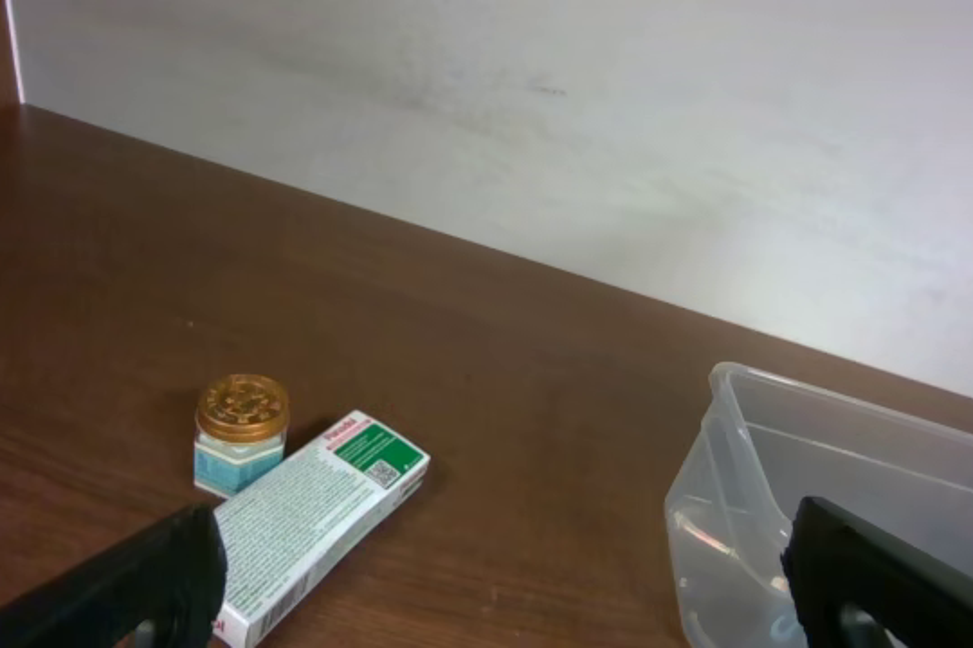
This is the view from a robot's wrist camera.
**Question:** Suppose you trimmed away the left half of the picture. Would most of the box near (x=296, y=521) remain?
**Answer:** no

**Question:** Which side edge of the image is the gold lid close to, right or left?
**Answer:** left

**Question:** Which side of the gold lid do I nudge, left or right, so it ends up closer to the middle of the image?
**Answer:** left

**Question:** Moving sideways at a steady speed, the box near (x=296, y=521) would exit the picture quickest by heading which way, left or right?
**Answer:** left

